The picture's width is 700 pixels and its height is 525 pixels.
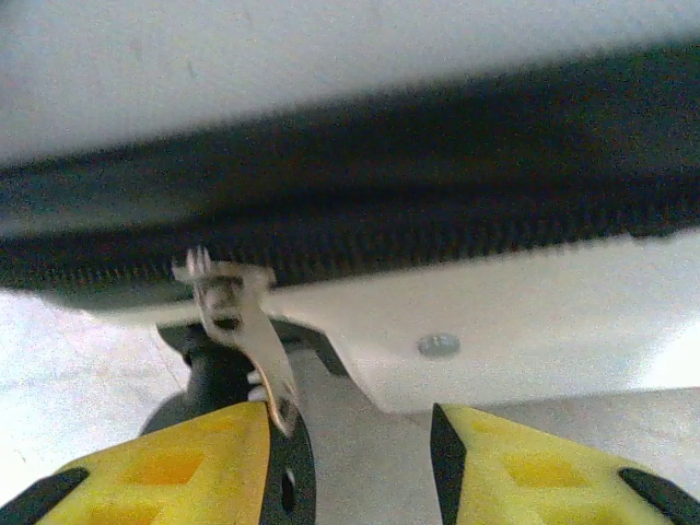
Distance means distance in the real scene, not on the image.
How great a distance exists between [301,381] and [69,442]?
116 mm

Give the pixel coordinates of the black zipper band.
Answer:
(438, 208)

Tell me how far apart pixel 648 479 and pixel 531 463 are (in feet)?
0.053

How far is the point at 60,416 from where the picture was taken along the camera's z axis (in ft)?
0.690

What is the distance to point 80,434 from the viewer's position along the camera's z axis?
7.92 inches

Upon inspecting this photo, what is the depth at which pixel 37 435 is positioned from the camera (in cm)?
20.7

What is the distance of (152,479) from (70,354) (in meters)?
0.204

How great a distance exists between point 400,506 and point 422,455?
0.062 feet

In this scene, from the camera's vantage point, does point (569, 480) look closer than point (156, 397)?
Yes

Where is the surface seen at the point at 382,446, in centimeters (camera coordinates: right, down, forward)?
(1.4, 7.0, 16.3)

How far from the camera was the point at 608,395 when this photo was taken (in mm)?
153

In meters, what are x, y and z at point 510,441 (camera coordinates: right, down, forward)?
(0.028, 0.030, 0.072)

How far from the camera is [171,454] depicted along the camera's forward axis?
0.070m

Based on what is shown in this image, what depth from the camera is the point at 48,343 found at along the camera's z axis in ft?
0.794

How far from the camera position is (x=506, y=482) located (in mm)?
61

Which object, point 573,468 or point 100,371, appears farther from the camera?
point 100,371

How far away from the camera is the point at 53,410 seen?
0.214 meters

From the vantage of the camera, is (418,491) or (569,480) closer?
(569,480)
